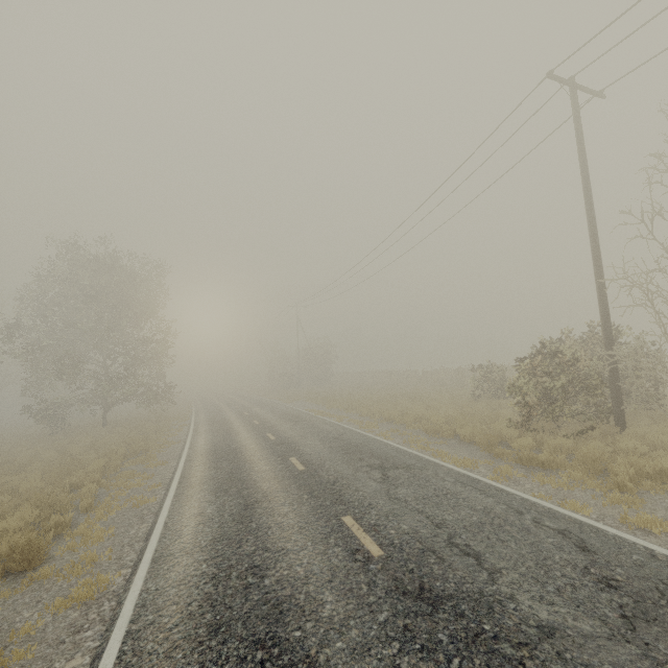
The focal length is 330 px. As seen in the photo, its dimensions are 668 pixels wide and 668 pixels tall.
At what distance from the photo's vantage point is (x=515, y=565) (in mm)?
4652

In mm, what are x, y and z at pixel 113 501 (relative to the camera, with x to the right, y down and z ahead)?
(-6506, 4937, 9844)

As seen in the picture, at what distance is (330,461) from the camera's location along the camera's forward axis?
10.4 metres

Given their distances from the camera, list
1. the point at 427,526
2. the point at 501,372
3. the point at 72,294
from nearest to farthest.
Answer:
the point at 427,526 → the point at 501,372 → the point at 72,294

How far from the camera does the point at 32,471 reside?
1467 cm

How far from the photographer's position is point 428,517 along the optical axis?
6.25 metres

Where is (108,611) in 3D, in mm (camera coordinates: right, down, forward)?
(-3385, 4152, 5004)

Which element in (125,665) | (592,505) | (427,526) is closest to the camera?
(125,665)

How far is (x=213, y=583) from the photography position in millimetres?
5059

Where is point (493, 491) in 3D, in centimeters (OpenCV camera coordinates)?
(346, 341, 725)

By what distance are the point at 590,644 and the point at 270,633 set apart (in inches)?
134

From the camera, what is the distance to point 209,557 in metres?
5.80

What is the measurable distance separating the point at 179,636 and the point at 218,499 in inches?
175

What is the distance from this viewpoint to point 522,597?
404 centimetres

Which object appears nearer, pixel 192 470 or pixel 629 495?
pixel 629 495

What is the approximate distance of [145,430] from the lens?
21234mm

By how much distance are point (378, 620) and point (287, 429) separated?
12.9m

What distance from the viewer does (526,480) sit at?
8031 millimetres

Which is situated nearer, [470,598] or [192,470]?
[470,598]

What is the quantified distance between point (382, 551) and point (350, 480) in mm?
3307

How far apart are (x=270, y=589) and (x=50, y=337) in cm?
2662

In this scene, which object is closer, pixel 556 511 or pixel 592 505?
pixel 556 511
